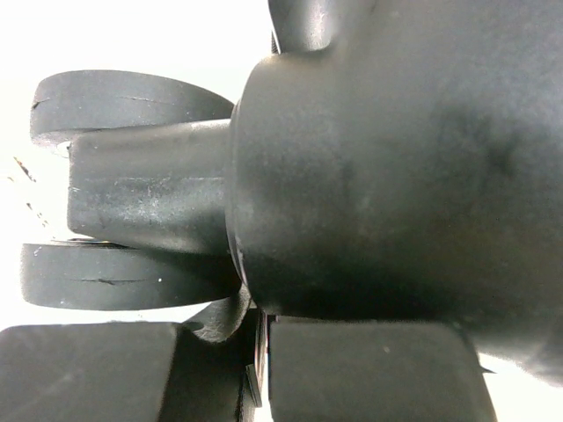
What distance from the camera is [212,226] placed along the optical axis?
72mm

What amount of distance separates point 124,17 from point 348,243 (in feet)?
1.22

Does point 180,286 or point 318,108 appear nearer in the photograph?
point 318,108

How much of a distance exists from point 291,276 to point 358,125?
31mm

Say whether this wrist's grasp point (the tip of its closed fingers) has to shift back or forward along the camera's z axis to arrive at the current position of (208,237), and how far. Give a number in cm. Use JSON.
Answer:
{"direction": "back", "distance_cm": 7.5}

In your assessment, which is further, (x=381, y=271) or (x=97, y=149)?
(x=97, y=149)

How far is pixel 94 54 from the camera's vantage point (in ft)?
1.09

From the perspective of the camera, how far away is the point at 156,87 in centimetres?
8.9

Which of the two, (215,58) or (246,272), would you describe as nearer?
(246,272)

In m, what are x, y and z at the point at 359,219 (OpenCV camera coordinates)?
(0.013, 0.002, 0.059)

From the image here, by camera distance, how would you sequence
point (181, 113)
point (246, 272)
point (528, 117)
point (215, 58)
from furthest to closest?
point (215, 58)
point (181, 113)
point (246, 272)
point (528, 117)

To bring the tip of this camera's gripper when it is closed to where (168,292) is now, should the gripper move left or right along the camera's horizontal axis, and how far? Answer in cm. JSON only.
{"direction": "left", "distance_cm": 2.3}

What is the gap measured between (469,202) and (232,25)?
32.0 centimetres

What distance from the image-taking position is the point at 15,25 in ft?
1.17

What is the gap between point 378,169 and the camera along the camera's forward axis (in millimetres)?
57

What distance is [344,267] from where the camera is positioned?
63 millimetres

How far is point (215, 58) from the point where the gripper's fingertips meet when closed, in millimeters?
231

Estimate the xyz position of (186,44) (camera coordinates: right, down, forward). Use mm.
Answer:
(-89, -152, 319)

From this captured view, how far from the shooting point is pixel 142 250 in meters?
0.08

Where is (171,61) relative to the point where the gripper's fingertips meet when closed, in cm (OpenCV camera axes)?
(-9.6, -15.4, 16.8)

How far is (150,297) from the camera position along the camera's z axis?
8.4cm

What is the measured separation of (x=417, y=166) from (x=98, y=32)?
38.3 cm

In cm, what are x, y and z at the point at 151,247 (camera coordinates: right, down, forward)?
(-3.1, 0.9, 8.2)

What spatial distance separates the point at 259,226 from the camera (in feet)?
0.21

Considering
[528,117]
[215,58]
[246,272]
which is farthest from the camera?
[215,58]

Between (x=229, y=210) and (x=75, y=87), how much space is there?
2.20 inches

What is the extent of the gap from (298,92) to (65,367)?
0.05 m
